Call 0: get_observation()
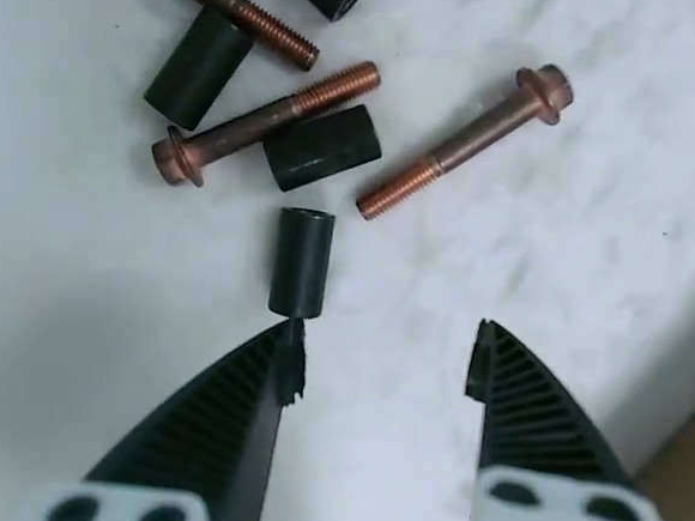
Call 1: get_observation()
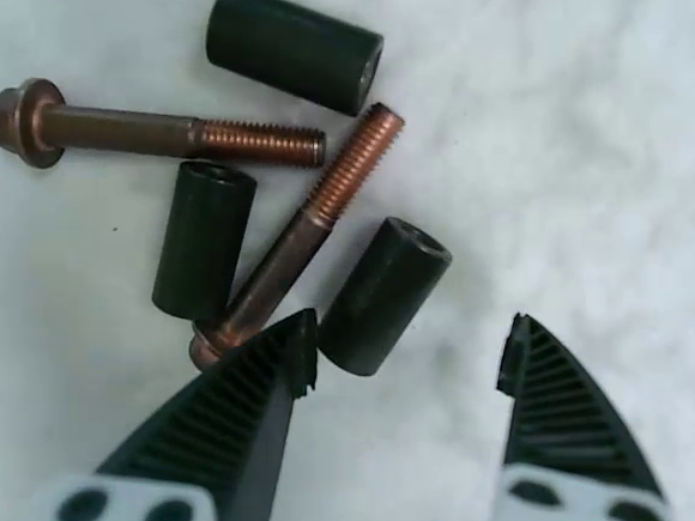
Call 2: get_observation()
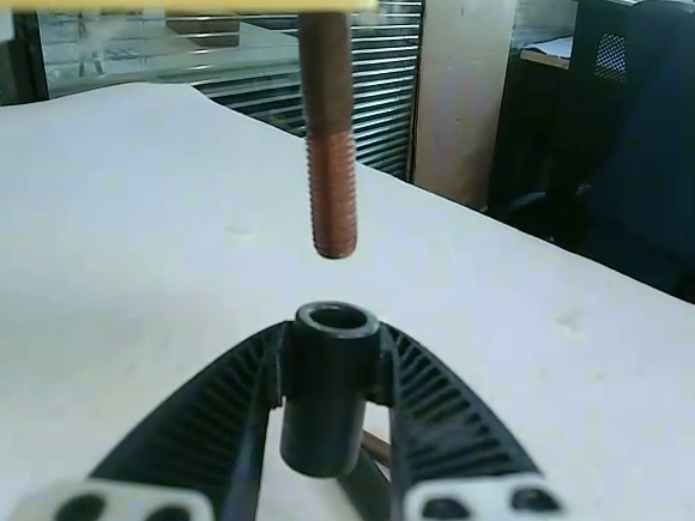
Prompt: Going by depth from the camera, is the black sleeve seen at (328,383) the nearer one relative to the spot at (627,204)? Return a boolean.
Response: True

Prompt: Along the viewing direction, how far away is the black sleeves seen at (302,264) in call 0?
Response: Roughly 17.3 centimeters from the viewpoint.

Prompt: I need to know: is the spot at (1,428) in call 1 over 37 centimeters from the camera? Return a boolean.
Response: False

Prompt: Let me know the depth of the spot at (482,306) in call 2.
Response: The camera is 39.9 centimeters from the spot at (482,306) in call 2.

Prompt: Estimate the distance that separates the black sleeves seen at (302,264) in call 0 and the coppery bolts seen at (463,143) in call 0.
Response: That's roughly 6.5 centimeters.

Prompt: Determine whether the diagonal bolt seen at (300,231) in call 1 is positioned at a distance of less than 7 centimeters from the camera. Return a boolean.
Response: False

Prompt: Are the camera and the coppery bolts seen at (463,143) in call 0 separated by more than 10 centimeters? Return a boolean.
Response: True

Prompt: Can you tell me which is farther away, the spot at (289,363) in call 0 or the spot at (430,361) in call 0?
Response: The spot at (430,361) in call 0, I'd say.

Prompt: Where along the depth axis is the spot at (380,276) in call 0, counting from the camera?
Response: The depth is 19.0 centimeters.

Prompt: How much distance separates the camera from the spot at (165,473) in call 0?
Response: Estimated at 8.3 centimeters.

